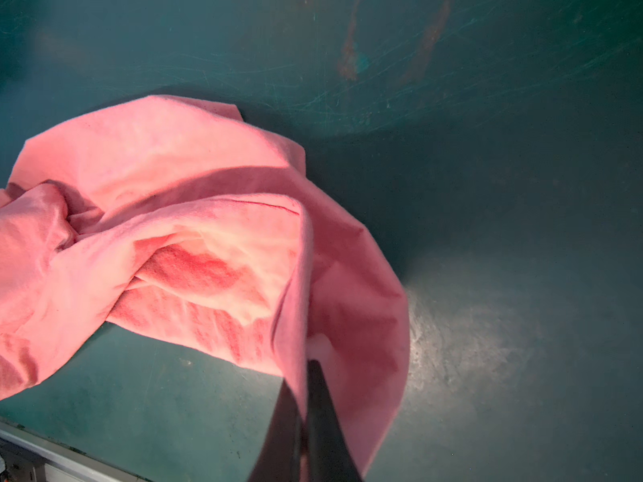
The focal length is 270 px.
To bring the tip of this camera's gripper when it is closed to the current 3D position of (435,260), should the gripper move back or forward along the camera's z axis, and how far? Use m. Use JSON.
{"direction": "forward", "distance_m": 0.072}

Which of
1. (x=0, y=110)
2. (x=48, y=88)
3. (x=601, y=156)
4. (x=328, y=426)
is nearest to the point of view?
(x=328, y=426)

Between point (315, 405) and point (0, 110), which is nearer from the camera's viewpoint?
point (315, 405)

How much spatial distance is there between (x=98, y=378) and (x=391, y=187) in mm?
339

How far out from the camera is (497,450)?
17.2 cm

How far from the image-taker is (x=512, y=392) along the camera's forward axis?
16.6 centimetres

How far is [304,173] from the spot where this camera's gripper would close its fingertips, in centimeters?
12.0

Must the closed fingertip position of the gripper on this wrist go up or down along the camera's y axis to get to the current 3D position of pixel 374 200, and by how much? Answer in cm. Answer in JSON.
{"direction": "up", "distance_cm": 7.1}

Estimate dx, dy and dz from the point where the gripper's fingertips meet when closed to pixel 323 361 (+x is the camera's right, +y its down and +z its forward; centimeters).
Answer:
(1.1, 0.3, 2.6)

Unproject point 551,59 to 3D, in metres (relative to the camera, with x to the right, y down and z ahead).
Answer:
(0.113, -0.085, 0.143)

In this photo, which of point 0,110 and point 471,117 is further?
point 0,110

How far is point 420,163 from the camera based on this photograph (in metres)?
0.164

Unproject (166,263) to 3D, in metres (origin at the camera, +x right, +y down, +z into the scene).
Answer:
(-0.113, 0.015, 0.188)

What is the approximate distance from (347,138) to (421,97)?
0.151 ft

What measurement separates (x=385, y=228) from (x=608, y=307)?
111mm

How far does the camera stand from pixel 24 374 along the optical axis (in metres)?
0.279

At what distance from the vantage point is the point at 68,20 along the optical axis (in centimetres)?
22.5

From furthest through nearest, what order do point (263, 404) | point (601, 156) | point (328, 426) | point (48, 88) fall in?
point (48, 88) → point (263, 404) → point (601, 156) → point (328, 426)

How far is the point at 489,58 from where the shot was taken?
0.490 feet

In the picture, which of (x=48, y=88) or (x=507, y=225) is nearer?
(x=507, y=225)

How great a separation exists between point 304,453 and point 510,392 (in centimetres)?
14.8

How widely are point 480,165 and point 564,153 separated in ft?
0.117

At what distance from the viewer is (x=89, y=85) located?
22.6 centimetres

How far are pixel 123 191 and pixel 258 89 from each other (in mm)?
136

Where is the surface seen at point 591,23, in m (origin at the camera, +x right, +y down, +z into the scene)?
(0.127, -0.097, 0.138)

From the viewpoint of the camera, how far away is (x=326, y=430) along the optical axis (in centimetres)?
6.8

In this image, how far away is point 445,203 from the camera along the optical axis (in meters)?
0.163
